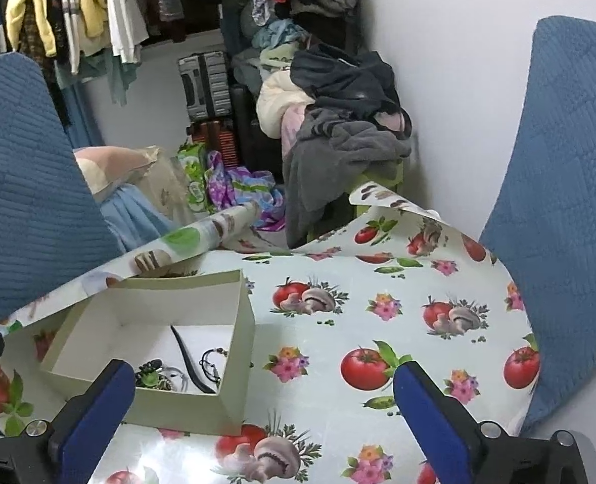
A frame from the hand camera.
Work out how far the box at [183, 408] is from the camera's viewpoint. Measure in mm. 260 millimetres
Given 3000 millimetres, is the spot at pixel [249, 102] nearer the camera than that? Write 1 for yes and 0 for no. 1
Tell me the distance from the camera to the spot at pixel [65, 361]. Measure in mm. 299 millimetres
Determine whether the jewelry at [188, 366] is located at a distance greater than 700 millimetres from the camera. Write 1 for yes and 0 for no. 0
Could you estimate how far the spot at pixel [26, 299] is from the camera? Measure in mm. 304 millimetres
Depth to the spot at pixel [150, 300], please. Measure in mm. 409 millimetres
